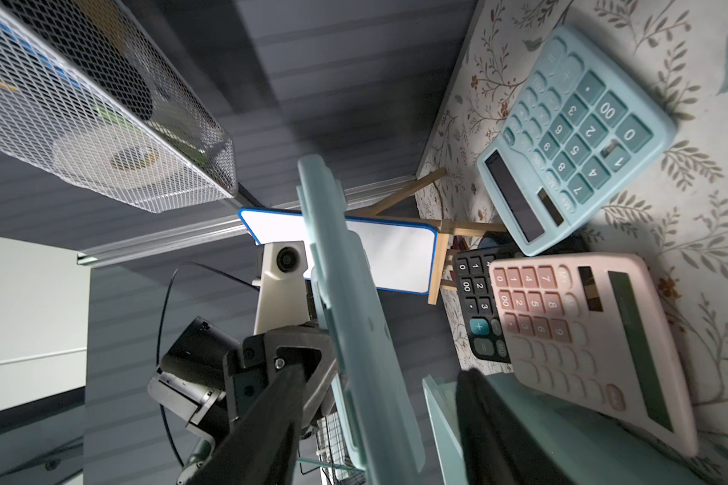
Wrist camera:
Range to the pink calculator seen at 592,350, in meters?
0.24 meters
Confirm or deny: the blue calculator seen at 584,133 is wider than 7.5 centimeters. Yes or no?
yes
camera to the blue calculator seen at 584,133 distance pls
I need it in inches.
8 inches
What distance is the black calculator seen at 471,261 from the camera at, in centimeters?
34 centimeters
